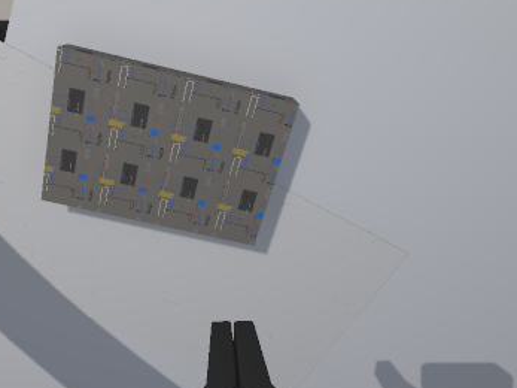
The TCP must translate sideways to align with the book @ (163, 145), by 1.7 in to the left.
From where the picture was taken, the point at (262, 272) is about 17.9 in away.
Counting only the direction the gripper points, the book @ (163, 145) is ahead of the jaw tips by 10.0 in.
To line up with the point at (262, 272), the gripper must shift right.
